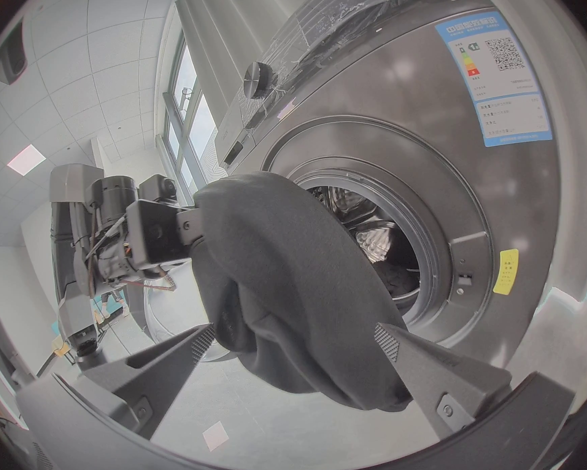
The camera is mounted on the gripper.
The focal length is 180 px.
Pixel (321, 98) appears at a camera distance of 16.8 centimeters.
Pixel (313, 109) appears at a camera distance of 18.5 centimeters.
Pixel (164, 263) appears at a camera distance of 11.7 centimeters.
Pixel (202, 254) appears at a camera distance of 12.6 centimeters.
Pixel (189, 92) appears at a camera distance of 150.8 centimeters.
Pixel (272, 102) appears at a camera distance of 21.6 centimeters.
